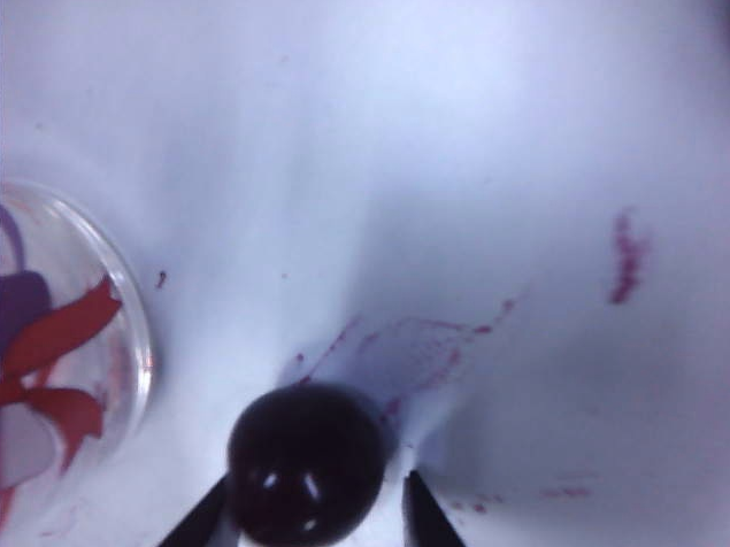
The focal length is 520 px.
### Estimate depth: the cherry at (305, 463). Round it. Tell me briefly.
It's 3 in away.

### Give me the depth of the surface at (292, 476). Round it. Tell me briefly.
That's 3 in.

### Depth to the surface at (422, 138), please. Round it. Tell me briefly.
That's 4 in.

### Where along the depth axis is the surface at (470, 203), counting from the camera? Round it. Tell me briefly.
Close to 4 in.

